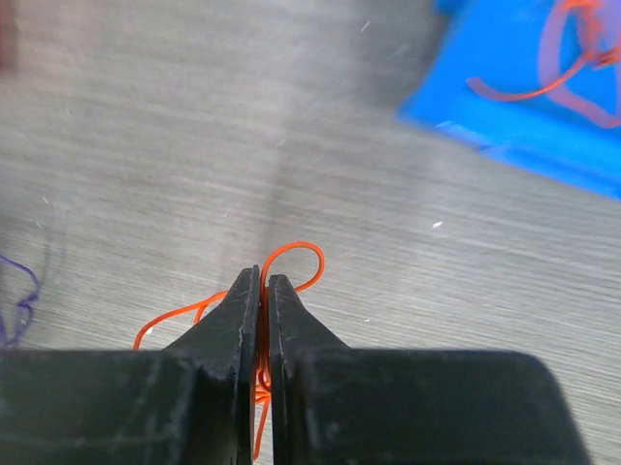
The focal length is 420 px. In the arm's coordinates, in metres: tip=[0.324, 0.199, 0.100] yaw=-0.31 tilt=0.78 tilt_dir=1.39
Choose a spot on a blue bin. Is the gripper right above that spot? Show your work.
Blue bin: pixel (619, 162)
Spot straight below the gripper: (284, 247)
Offset right in the picture ≈ 0.132 m
Offset up in the picture ≈ 0.044 m
Picture right, in the arm's axes = (cos(yaw), sin(yaw)) = (cos(-0.31), sin(-0.31)) = (0.952, -0.305)
Picture up, in the arm's axes = (-sin(yaw), cos(yaw)) = (0.305, 0.952)
Move = offset right * picture right + offset up * picture up = 0.132 * (0.952, -0.305) + 0.044 * (0.305, 0.952) = (0.139, 0.002) m
New position = tip + move = (0.324, 0.199) + (0.139, 0.002) = (0.463, 0.201) m
Length of the move = sqrt(0.139^2 + 0.002^2) = 0.139 m
Lined up (within 0.02 m)? 0.139 >= 0.02, so no
